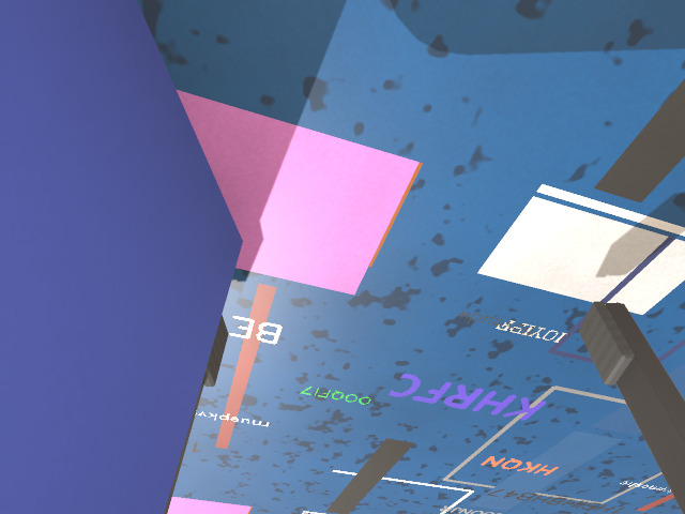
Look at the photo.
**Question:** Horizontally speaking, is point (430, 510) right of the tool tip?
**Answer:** yep

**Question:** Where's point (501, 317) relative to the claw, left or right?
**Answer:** right

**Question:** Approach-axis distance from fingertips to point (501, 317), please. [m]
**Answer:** about 0.009 m

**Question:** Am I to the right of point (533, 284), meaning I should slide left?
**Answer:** nope

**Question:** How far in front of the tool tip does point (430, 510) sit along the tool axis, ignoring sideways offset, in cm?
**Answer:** about 0.9 cm

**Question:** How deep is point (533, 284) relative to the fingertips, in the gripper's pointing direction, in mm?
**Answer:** about 9 mm

